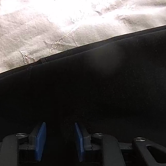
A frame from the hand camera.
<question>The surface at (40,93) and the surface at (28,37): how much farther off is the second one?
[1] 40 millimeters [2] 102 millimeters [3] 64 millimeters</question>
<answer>1</answer>
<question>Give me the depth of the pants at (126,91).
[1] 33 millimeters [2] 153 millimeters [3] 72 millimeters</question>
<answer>2</answer>
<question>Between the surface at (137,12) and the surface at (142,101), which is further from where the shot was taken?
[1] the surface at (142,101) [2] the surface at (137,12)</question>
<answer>2</answer>
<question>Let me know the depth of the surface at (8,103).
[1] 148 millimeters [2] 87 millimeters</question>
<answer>1</answer>
